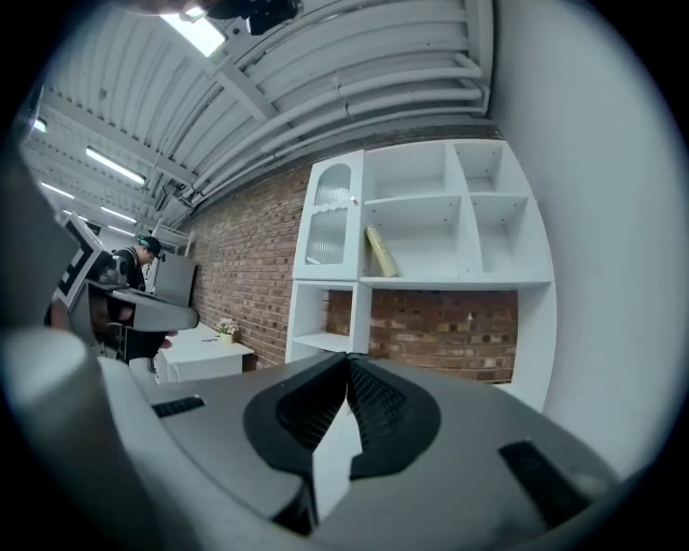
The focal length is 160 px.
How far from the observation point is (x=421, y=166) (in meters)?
0.71

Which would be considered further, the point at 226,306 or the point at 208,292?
the point at 208,292

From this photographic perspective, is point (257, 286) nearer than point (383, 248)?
No

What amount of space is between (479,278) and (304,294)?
2.252 feet

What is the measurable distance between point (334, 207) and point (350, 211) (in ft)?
0.28

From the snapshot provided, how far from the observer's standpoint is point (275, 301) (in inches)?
44.04

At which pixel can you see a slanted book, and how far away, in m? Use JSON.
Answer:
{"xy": [378, 252], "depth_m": 0.601}

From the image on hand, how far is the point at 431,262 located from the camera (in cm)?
71.3

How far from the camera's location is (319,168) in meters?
0.77

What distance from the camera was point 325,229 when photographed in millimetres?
678

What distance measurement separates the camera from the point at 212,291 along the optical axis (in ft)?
5.00

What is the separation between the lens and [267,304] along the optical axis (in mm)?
1144

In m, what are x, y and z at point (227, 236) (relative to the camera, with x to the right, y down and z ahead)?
(-1.357, -0.440, 1.598)

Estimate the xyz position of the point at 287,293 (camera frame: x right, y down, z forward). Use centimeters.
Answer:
(-40.3, 13.1, 108.7)

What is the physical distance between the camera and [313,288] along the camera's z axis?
79.9 cm

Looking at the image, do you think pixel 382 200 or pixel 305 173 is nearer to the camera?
pixel 382 200

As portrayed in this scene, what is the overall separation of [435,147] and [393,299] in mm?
778

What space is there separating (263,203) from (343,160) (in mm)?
1094
